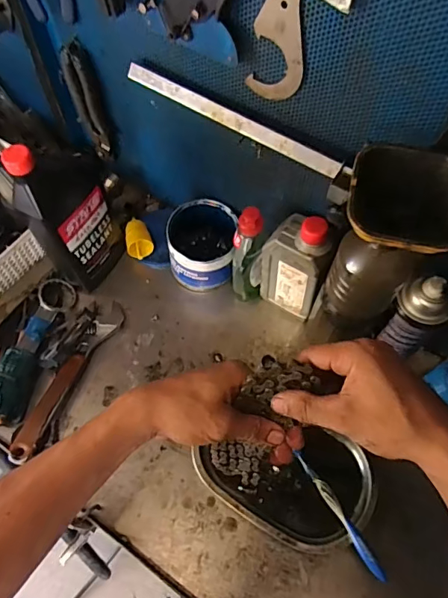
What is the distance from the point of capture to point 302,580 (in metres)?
0.511

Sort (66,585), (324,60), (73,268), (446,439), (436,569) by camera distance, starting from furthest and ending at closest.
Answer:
(66,585), (73,268), (436,569), (324,60), (446,439)

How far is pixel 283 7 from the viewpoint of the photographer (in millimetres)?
394

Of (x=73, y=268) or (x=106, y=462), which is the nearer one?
(x=106, y=462)

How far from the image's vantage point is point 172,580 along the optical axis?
0.509 m

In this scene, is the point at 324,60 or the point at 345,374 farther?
the point at 324,60

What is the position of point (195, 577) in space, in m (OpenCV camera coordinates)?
(-0.032, 0.310, 0.510)

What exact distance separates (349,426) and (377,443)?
22 mm

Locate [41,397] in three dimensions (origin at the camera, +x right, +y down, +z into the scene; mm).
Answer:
(-241, 130, 606)

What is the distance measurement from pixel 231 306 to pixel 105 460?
1.230 ft

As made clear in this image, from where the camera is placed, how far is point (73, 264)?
0.637 metres

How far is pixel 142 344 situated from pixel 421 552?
42.8 centimetres

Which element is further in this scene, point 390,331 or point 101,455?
point 390,331

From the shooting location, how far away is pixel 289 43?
0.416 m

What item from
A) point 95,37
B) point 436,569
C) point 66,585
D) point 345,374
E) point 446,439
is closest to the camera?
point 446,439

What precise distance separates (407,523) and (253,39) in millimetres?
545

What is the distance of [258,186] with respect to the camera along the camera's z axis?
1.984ft

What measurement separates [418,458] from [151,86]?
1.528 ft

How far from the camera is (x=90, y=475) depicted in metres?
0.370

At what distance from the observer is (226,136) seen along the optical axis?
0.581 meters

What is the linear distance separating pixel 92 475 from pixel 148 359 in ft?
0.931

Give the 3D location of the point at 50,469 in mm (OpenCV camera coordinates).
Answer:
(-137, 135, 362)

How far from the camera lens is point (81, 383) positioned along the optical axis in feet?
2.079
